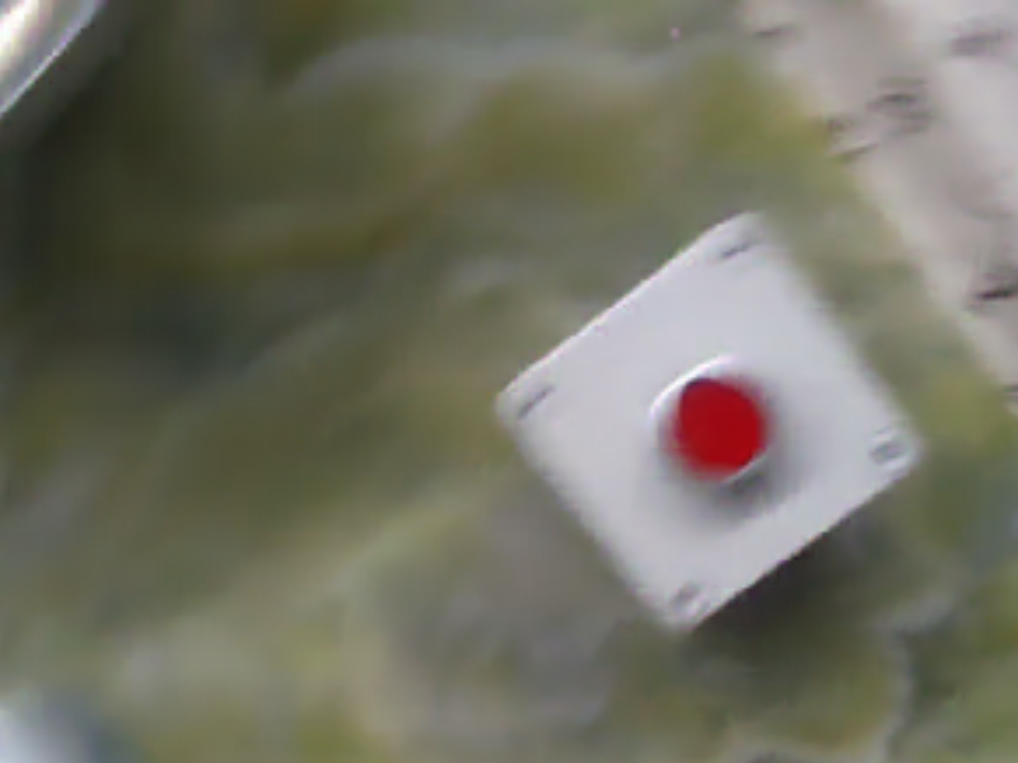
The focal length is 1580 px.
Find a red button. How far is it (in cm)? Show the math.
Pixel: (718, 421)
Endpoints: (717, 379), (717, 481)
Span in pixels = 481 − 379 = 102 px
Real span ≈ 2.3 cm
Distance from the camera = focal length × real span ÷ span in pixels = 1580 × 2.3 ÷ 102 = 35.6 cm
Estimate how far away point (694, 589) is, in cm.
38.0
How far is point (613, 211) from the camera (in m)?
0.450
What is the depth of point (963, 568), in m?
0.461
